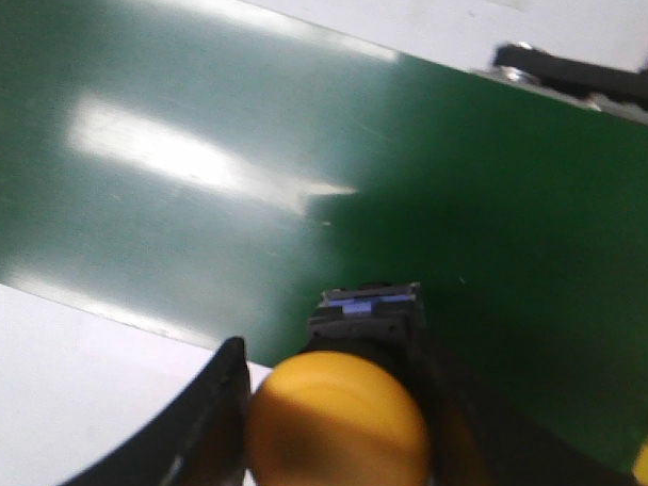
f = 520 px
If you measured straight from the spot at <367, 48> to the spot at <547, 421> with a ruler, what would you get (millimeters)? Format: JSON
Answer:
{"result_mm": 174}
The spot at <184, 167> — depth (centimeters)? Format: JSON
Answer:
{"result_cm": 22.4}
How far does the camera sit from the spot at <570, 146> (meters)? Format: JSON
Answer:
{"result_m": 0.217}
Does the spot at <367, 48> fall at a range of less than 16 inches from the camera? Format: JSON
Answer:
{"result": true}
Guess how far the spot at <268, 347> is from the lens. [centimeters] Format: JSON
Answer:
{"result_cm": 22.8}
